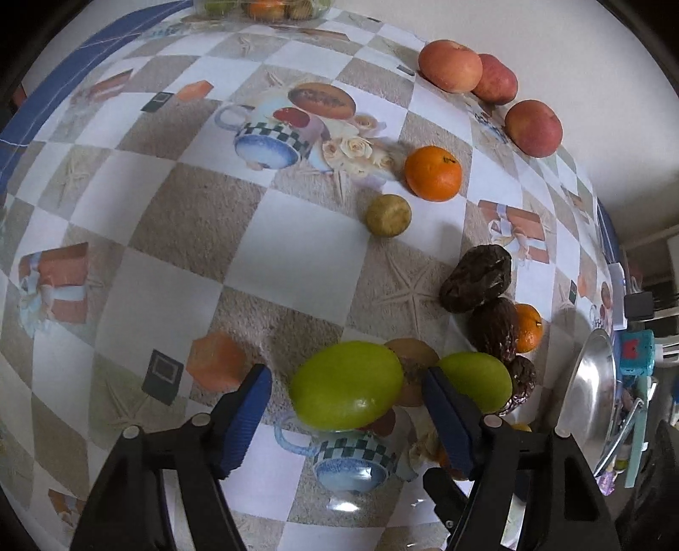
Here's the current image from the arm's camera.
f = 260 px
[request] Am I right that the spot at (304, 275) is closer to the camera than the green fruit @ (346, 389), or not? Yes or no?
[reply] No.
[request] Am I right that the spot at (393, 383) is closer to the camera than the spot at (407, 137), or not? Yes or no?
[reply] Yes.
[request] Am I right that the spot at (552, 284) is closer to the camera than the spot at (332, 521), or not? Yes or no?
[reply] No.
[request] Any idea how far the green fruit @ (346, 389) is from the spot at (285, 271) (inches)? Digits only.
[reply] 2.7
